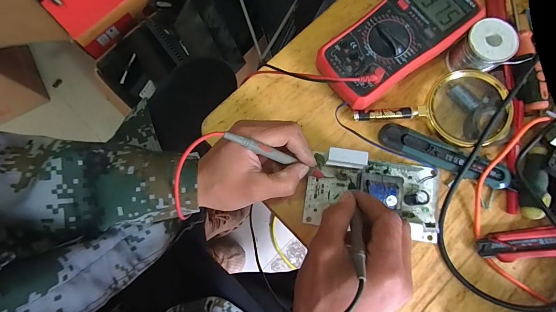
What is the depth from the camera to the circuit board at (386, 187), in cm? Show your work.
Edge pixels: (306, 182), (436, 203)
True span parallel to the image plane ≈ 14.4 cm
Span in pixels = √((436 - 306)² + (203 - 182)²) = 132 px
Focal length ≈ 300 px
Distance from the camera = focal length × true span / span in pixels = 300 × 14.4 / 132 = 32.7 cm
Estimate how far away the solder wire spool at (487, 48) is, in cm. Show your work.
Edge pixels: (451, 71), (503, 20)
True span parallel to the image plane ≈ 8.7 cm
Span in pixels = √((503 - 451)² + (71 - 20)²) = 73 px
Distance from the camera = focal length × true span / span in pixels = 300 × 8.7 / 73 = 35.8 cm
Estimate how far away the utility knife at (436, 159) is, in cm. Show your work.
Edge pixels: (378, 131), (511, 184)
True span parallel to the image plane ≈ 16.3 cm
Span in pixels = √((511 - 378)² + (184 - 131)²) = 143 px
Distance from the camera = focal length × true span / span in pixels = 300 × 16.3 / 143 = 34.2 cm
